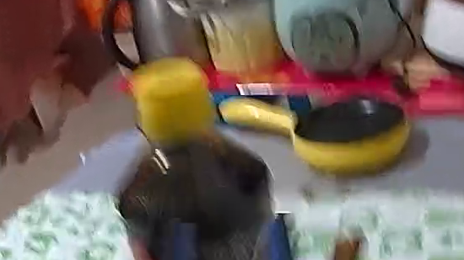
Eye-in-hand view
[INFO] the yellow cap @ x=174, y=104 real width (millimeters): 33
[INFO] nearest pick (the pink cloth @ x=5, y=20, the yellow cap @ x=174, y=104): yellow cap
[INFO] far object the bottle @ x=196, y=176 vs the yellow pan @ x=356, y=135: yellow pan
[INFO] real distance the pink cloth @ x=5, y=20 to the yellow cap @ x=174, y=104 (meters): 1.753
